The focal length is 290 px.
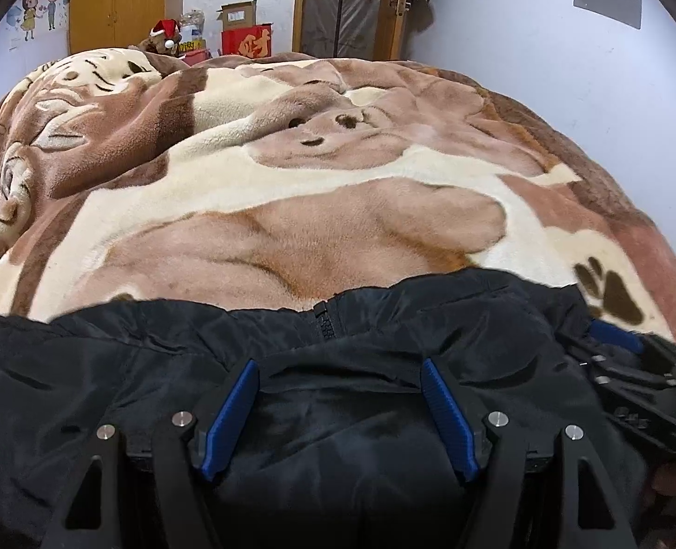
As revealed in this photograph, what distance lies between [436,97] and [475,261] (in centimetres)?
48.1

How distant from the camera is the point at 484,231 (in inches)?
9.72

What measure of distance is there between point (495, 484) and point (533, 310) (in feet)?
0.458

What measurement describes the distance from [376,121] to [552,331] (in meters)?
0.379

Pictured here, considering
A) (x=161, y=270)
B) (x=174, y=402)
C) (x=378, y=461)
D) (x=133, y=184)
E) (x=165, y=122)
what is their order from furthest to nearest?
(x=165, y=122) → (x=133, y=184) → (x=161, y=270) → (x=174, y=402) → (x=378, y=461)

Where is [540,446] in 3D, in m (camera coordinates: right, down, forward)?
(0.061, 0.051, 0.058)

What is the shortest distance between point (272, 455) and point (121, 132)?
1.474ft

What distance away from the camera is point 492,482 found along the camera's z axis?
0.046m

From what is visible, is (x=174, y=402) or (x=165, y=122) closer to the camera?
(x=174, y=402)

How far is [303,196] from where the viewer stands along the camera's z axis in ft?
0.861

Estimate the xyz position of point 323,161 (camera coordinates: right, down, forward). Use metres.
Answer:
(-0.017, -0.135, 0.324)

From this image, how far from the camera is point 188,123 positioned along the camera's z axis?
0.337 meters

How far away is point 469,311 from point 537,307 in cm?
6.1

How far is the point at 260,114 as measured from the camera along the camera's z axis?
1.184 ft

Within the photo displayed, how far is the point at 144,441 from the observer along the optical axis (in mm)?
60

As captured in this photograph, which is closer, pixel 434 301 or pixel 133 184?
pixel 434 301

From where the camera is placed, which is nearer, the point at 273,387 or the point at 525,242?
the point at 273,387

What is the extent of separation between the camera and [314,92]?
1.316 feet

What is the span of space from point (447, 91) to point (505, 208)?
0.411 m

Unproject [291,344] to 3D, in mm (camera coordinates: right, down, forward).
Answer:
(-24, 36, 142)

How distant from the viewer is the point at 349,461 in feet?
0.301

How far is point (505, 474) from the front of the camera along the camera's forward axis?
0.154ft

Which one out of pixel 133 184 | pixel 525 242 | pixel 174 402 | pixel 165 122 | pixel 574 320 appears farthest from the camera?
pixel 165 122
